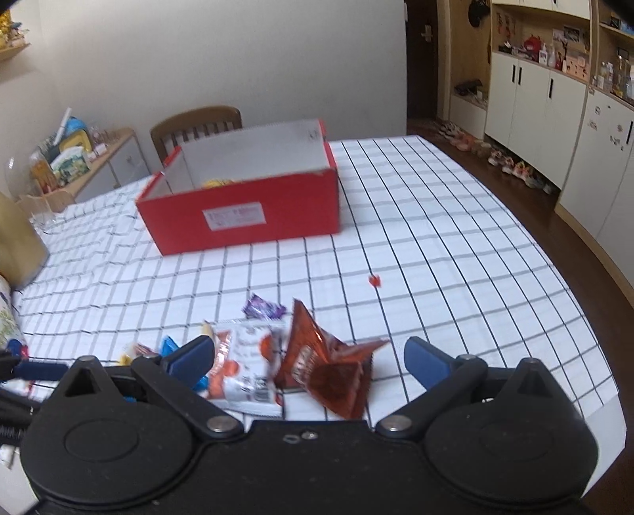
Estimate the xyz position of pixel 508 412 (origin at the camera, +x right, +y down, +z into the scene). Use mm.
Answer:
(47, 34, 53)

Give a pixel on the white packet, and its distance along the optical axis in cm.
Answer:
(246, 365), 25.2 cm

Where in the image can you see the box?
(246, 210)

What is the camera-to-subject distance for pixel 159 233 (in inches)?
15.15

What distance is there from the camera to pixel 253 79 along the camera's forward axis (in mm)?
1021

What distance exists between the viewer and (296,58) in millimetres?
981

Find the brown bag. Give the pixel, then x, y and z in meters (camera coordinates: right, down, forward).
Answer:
(324,365), at (0.010, 0.072, 0.217)

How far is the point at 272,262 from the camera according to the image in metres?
0.384

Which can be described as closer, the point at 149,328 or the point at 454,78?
the point at 149,328

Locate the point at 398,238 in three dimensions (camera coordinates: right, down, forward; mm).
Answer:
(120, -44, 391)

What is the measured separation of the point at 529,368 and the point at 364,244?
0.326m

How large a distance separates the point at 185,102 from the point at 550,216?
7.358 feet

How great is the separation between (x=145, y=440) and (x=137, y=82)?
138.2 cm

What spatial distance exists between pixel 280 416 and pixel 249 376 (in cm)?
4.6

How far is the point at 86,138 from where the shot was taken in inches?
33.54

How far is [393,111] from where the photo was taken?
3.965 feet

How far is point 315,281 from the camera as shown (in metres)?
0.352

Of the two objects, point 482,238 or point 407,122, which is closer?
point 482,238

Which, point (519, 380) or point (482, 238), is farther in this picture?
point (482, 238)

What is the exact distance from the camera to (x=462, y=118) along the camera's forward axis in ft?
7.572

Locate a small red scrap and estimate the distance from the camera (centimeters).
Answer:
[374,281], 34.3 centimeters

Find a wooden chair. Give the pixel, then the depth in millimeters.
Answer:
(197, 127), 1104 millimeters
